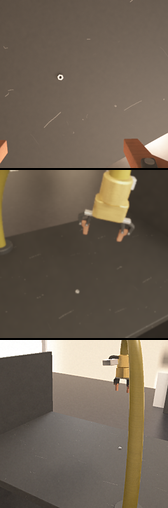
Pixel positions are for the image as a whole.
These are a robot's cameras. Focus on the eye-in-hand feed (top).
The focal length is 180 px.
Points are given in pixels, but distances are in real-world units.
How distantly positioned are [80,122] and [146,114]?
12.8cm

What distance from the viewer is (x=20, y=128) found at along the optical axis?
1.242ft

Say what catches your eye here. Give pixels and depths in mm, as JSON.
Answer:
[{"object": "nut", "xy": [59, 77], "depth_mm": 351}]

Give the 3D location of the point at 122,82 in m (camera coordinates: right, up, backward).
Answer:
(0.072, 0.004, -0.340)

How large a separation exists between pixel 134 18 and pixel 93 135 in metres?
0.234

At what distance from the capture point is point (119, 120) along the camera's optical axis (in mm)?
349

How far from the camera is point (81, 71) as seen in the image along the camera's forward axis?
13.69 inches

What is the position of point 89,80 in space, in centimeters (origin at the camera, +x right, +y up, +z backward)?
(1.0, 0.6, -34.8)

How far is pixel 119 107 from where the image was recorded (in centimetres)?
34.6

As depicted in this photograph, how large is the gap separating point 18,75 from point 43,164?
0.648 ft

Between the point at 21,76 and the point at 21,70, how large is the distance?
0.040 ft

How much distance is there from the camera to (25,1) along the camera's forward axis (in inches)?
13.61

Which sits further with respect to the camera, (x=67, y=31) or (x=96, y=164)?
(x=96, y=164)

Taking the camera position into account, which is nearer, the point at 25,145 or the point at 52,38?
the point at 52,38

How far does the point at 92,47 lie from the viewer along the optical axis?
0.340m

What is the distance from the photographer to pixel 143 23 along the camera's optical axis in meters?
0.324

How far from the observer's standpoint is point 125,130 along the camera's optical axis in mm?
350
